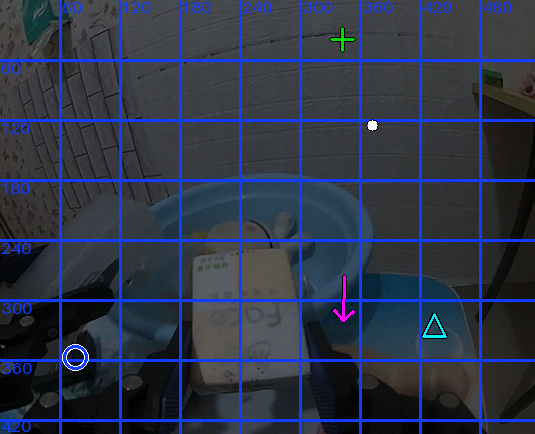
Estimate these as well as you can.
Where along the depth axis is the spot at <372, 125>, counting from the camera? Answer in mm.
646 millimeters
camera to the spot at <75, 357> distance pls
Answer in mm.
215 millimeters
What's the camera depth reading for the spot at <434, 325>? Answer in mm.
229 millimeters
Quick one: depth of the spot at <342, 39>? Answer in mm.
555 millimeters
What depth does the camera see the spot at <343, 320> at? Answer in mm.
257 millimeters
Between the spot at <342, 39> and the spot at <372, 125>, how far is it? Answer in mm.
222 millimeters
